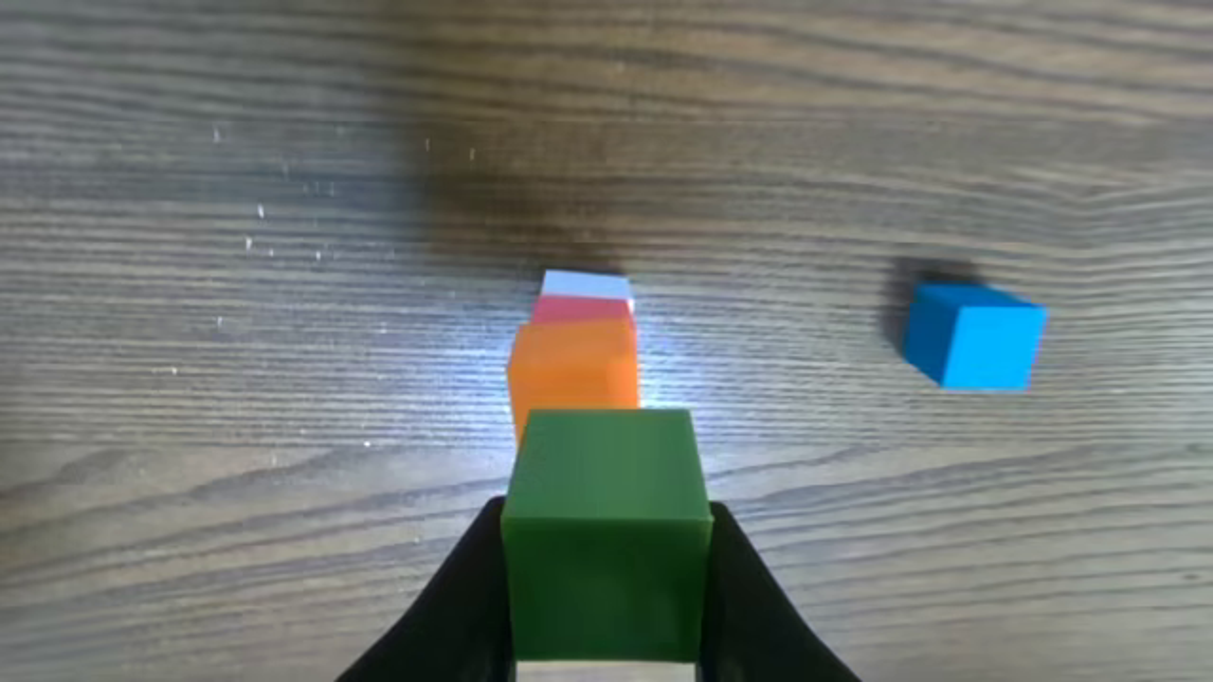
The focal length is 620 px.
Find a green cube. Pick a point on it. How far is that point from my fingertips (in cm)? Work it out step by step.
Where the fingertips would meet: at (605, 538), depth ≈ 9.9 cm
Green cube: at (609, 514), depth ≈ 8.1 cm
Ahead = object depth - fingertip depth = 8.1 - 9.9 = -1.8 cm
Right of the fingertips ≈ 0.0 cm
Down from the fingertips ≈ -0.9 cm
Total distance = sqrt(ahead^2 + right^2 + down^2) = sqrt((-1.8)^2 + 0.0^2 + (-0.9)^2) = 2.0 cm
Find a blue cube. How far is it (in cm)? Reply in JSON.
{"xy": [975, 330], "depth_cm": 17.8}
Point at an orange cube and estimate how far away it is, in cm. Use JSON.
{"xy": [575, 366], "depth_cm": 13.2}
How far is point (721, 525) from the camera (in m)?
0.09
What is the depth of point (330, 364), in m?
0.20
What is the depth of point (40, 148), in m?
0.18
